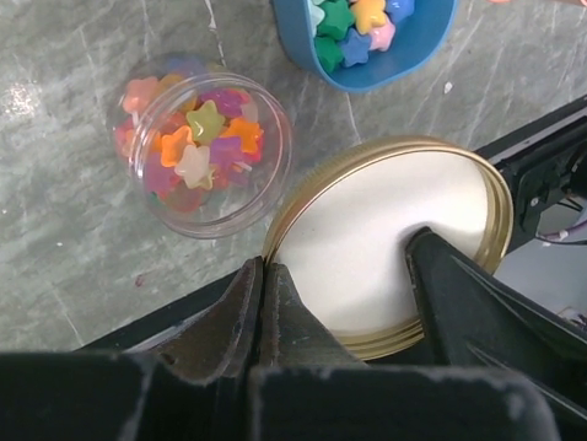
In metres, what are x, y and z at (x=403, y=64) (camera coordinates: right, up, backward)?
(0.067, 0.095, -0.290)

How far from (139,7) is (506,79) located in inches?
11.99

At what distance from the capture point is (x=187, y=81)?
216 millimetres

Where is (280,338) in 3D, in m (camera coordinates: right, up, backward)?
(-0.002, -0.021, -0.086)

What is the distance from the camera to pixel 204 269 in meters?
0.340

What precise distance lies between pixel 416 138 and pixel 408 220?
0.099ft

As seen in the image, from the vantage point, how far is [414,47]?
29.5cm

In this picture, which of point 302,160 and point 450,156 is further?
point 302,160

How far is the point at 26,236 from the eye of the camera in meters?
0.264

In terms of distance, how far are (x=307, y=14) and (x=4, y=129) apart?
0.525ft

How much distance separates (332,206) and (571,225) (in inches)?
21.84

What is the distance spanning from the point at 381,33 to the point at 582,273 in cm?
57.0

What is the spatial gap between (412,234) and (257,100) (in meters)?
0.120

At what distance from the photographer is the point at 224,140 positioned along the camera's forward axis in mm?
244

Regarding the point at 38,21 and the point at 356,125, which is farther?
the point at 356,125

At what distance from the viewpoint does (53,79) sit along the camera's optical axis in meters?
0.232

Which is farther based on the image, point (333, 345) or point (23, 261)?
point (23, 261)

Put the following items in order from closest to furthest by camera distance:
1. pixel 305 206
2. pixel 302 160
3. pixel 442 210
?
pixel 305 206 → pixel 442 210 → pixel 302 160

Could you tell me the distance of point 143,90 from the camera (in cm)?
23.9

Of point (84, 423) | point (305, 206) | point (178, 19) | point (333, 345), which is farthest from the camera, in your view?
point (178, 19)

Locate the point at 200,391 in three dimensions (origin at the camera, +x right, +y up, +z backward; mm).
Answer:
(-8, -15, -42)

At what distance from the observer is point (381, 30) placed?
0.291 meters

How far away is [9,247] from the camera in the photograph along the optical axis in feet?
0.862
